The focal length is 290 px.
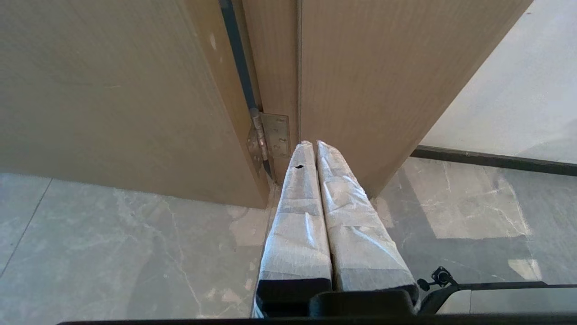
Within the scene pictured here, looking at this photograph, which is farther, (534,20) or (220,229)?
(220,229)

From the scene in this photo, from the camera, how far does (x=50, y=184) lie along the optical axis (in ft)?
2.545

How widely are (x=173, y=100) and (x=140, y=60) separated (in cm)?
6.3

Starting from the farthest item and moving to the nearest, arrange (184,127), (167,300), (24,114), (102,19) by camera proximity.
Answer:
(167,300)
(24,114)
(184,127)
(102,19)

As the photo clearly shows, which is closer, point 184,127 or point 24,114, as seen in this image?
point 184,127

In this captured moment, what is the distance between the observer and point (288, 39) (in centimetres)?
31.3

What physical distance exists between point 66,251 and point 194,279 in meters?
0.333

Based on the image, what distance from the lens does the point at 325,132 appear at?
1.510ft

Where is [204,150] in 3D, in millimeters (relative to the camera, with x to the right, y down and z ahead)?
(-132, -27, 457)

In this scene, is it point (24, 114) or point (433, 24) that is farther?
point (24, 114)

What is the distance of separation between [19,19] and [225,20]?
0.181m

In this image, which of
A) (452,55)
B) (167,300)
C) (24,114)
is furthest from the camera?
(167,300)

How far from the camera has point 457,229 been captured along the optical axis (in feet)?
2.335

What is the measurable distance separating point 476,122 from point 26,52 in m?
0.762

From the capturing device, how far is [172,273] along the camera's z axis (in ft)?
2.220

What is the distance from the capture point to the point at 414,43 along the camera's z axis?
0.279 metres

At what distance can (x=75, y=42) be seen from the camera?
277 mm

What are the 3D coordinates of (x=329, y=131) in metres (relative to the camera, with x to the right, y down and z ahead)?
(0.062, -0.056, 0.455)

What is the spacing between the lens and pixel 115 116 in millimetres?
401

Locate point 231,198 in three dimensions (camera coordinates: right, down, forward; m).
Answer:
(-0.136, 0.071, 0.687)

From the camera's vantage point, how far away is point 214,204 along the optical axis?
74.7 centimetres

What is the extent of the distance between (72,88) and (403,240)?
0.696 meters

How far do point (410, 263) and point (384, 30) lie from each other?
0.575 m
